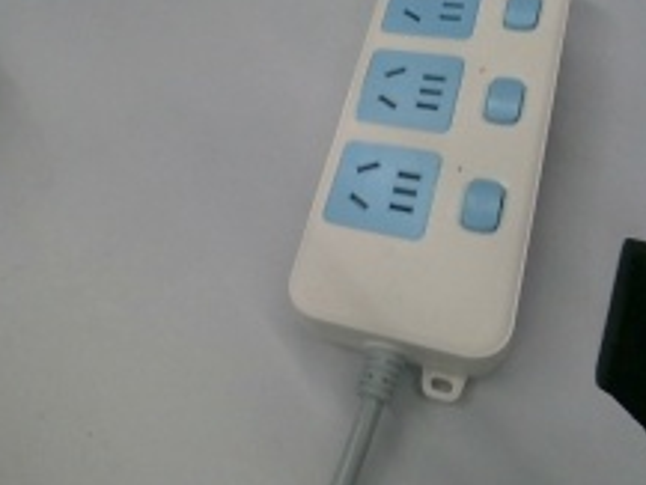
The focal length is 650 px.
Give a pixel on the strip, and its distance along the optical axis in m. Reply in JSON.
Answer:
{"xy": [433, 147], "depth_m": 0.232}

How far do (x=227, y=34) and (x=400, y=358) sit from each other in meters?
0.179

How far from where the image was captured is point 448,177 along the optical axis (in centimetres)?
22.7

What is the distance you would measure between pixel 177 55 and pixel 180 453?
184 millimetres

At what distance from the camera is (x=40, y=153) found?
0.954 ft

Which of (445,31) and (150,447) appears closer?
(150,447)

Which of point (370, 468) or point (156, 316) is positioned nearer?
point (370, 468)

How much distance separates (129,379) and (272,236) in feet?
0.255

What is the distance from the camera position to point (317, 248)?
0.725 ft

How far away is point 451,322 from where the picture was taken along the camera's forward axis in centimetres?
20.6

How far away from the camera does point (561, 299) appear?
0.771 feet

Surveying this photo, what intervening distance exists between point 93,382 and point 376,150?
0.137 meters

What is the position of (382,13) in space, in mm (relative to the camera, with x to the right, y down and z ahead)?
(23, -92, 260)

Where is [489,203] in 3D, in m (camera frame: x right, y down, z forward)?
(0.053, -0.013, 0.220)

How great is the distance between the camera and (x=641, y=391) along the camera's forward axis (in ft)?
0.314

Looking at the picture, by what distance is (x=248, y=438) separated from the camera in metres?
0.227

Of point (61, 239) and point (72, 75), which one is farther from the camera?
point (72, 75)

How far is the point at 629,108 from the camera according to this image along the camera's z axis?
0.262 meters
